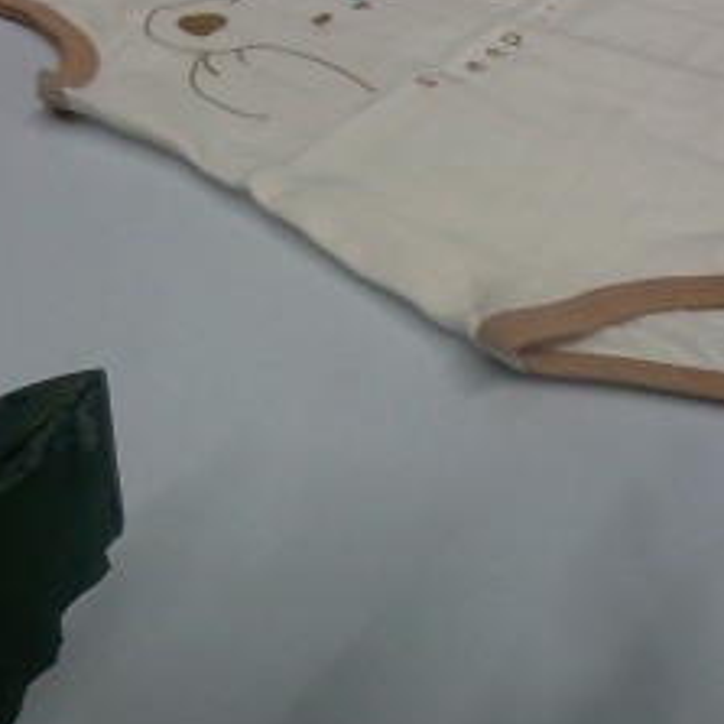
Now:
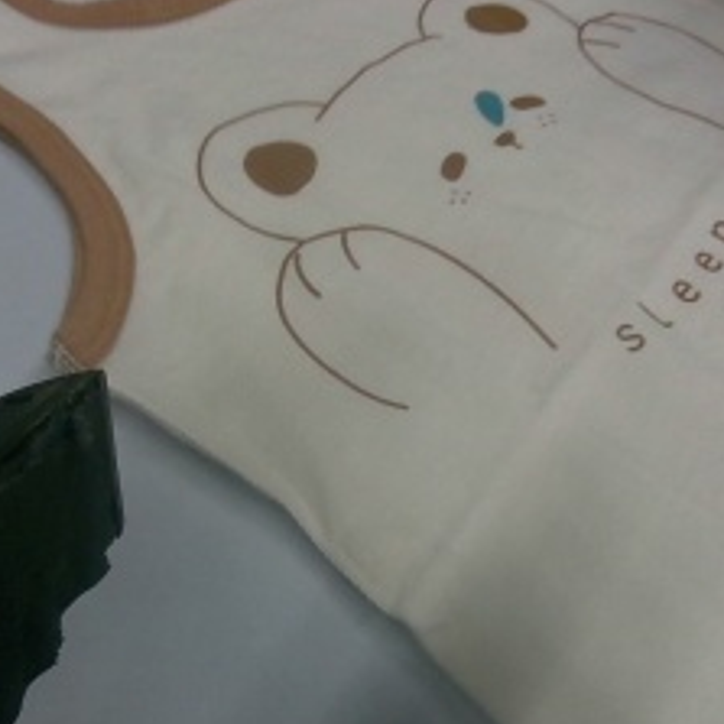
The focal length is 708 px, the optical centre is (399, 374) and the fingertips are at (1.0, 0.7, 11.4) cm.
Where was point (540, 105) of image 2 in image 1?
out of view
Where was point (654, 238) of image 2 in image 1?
[456, 43]
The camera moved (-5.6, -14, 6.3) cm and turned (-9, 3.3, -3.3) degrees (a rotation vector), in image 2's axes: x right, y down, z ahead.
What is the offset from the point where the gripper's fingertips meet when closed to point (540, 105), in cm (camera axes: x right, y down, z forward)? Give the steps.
Match in image 1: out of view, so can't triangulate
Depth by eye ≈ 23.1 cm
Right of the camera = (x − centre x) × depth ÷ focal length = (540 − 399) × 23.1 ÷ 708 = 4.6 cm
Down from the camera = (y − centre y) × depth ÷ focal length = (105 − 374) × 23.1 ÷ 708 = -8.8 cm
From the fingertips = (right, down, depth) − fingertips = (4.6, -8.8, 23.1) − (1.0, 0.7, 11.4) = (3.6, -9.5, 11.7) cm
Between the fingers? no
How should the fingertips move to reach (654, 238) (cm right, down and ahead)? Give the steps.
Match in image 1: (456, 43)
Lens distortion: small
Corrected for the turn = (456, 43) rotated by (9, -3.3, 3.3) degrees = (442, -100)
Shift in y = -100 − 238 = -338 px
Pixels from centre = -100 − 374 = -474 px
Depth = (focal length × move down − pixels from centre × move ahead) ÷ shift = (708 × (-14) − (-474) × 6.3) ÷ (-338) = (-9912 − (-2986.2)) ÷ (-338) = -6925.8 ÷ (-338) = 20.5 cm
Right of the camera = (x − centre x) × depth ÷ focal length = (654 − 399) × 20.5 ÷ 708 = 7.4 cm
Down from the camera = (y − centre y) × depth ÷ focal length = (238 − 374) × 20.5 ÷ 708 = -3.9 cm
From the fingertips = (right, down, depth) − fingertips = (7.4, -3.9, 20.5) − (1.0, 0.7, 11.4) = (6.4, -4.6, 9.1) cm
Between the fingers? no
